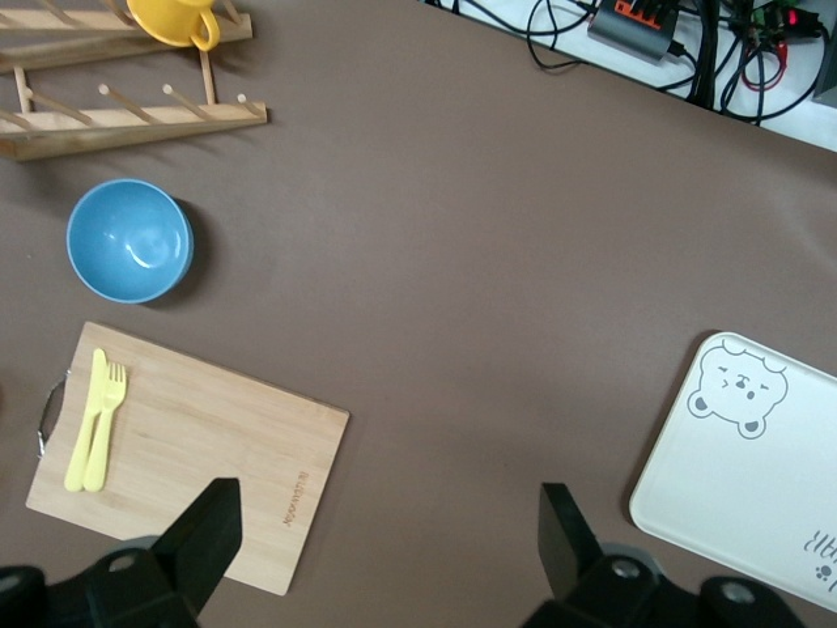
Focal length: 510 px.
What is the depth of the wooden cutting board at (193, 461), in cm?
60.9
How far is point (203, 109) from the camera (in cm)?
56.6
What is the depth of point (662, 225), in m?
0.612
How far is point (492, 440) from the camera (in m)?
0.620
